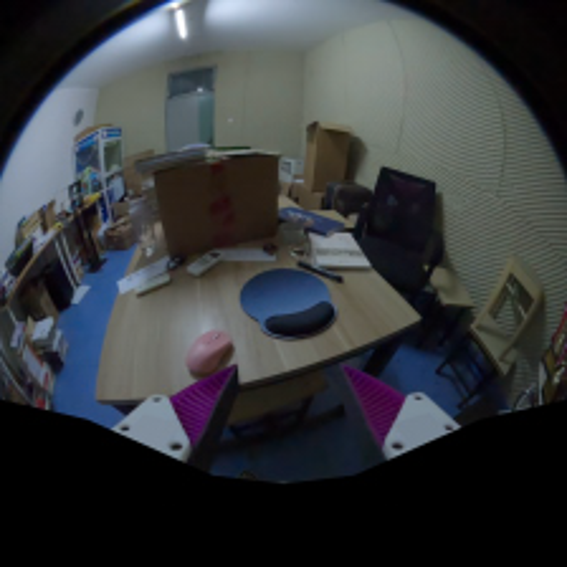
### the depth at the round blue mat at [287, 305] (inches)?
20.8in

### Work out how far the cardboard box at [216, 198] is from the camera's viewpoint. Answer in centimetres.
65.0cm

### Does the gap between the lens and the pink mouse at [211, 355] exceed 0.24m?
yes

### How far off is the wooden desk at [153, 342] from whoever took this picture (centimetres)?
42.0cm

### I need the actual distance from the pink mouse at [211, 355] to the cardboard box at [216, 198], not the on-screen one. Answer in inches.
19.4in

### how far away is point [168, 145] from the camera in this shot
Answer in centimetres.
280.3cm

